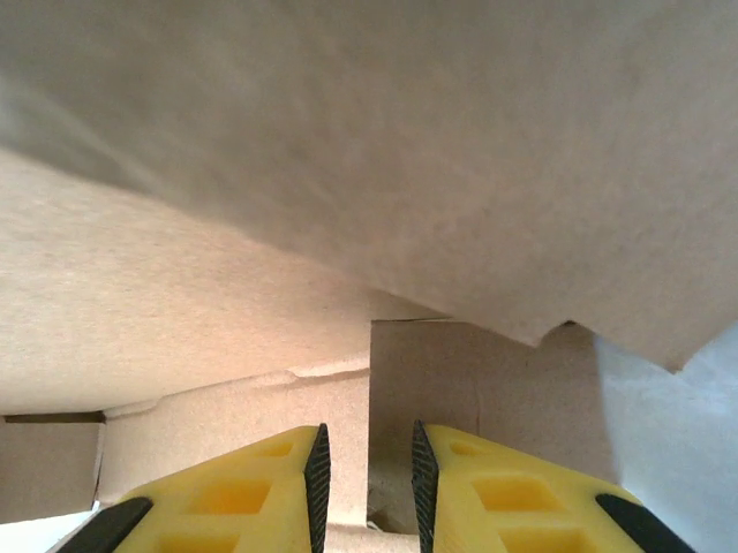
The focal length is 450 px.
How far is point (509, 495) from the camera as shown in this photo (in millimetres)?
70

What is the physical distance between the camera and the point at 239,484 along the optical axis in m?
0.069

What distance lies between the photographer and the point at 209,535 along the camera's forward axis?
5.7 cm

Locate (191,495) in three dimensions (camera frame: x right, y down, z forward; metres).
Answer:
(-0.024, 0.031, 0.064)

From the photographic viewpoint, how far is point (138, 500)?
6.2cm

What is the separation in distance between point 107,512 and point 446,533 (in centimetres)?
4.5

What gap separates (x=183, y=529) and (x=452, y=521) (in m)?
0.034

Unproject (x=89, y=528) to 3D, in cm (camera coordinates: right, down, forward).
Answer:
(-3.4, 3.1, 5.6)

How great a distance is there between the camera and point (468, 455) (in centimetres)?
7.4

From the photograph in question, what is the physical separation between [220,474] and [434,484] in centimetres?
3.3

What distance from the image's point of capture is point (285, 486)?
0.214 feet

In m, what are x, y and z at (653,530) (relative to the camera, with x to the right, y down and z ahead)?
(0.035, 0.030, 0.054)

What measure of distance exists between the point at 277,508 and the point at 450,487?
24 mm

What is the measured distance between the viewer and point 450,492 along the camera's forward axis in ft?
0.207

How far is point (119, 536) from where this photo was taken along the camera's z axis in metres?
0.055

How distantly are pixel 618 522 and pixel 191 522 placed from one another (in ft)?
0.176

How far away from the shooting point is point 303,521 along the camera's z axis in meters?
0.064
